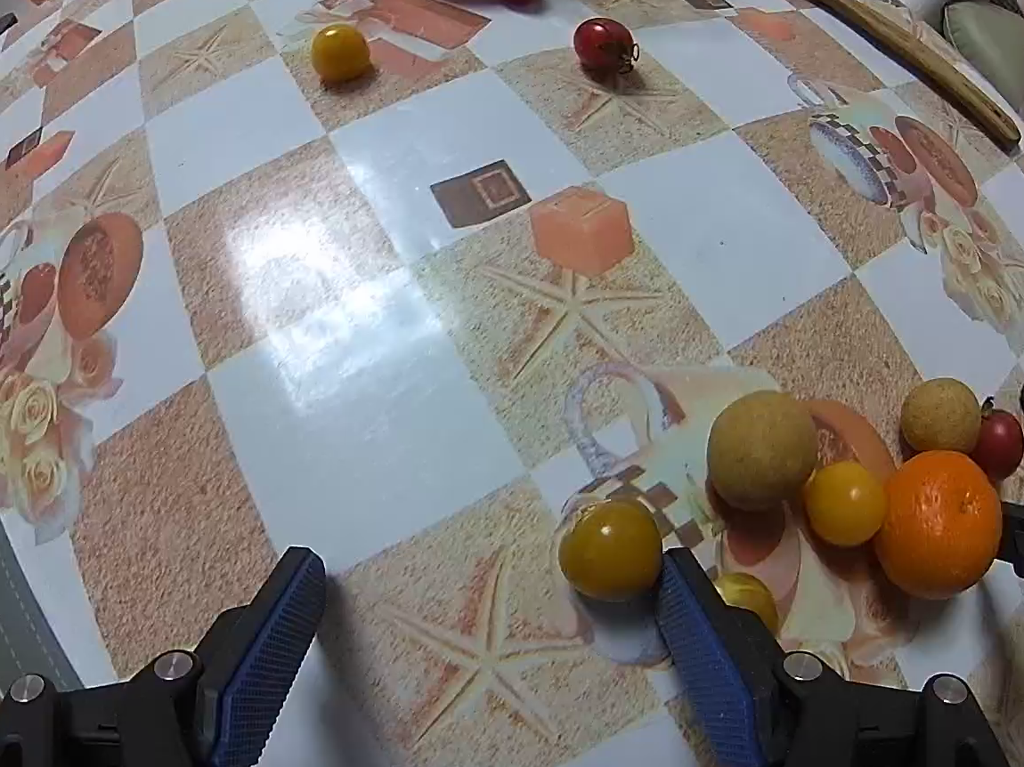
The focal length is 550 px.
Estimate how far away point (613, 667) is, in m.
0.117
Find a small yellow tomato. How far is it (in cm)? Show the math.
Pixel: (608, 555)
Opposite edges: (558, 549), (661, 549)
Span in pixels = 661 − 558 = 103 px
True span ≈ 2.2 cm
Depth = focal length × true span ÷ span in pixels = 550 × 2.2 ÷ 103 = 11.7 cm
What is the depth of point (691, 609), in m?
0.092
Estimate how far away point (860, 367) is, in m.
0.138
